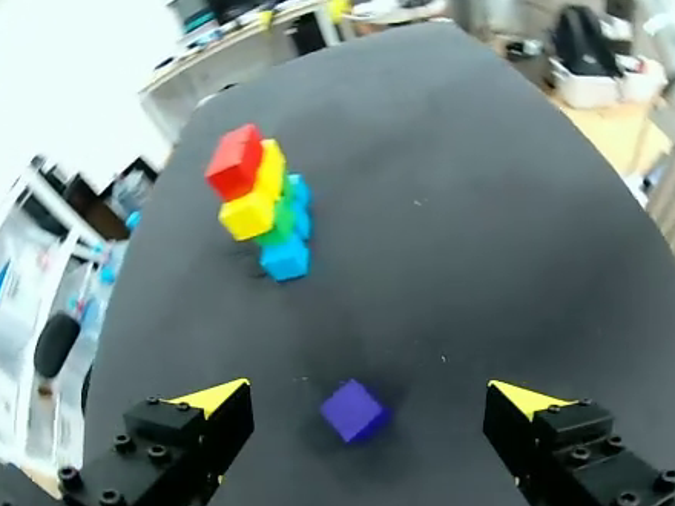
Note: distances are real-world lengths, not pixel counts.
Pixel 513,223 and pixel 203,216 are 15 in apart.
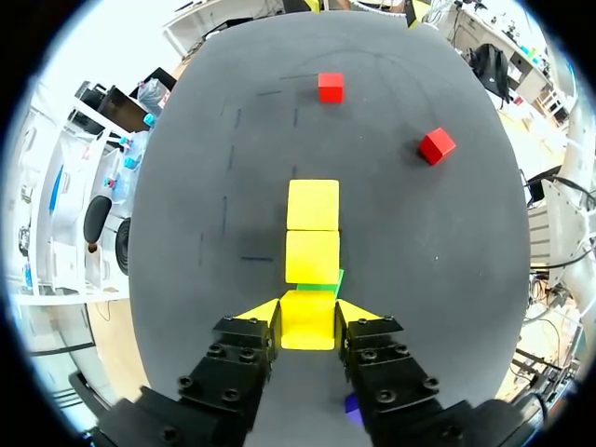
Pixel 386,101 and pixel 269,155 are 7 in apart.
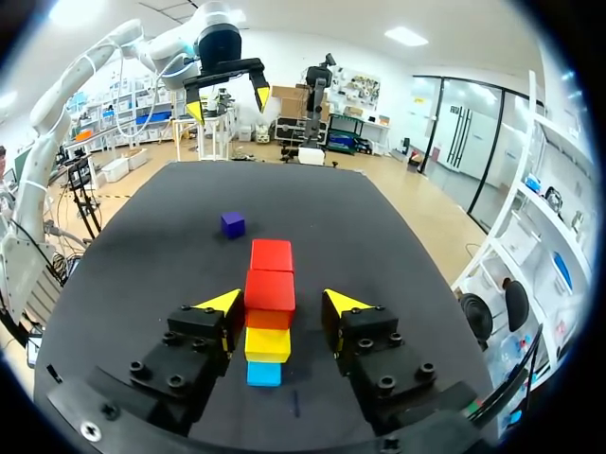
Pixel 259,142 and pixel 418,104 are 145 in apart.
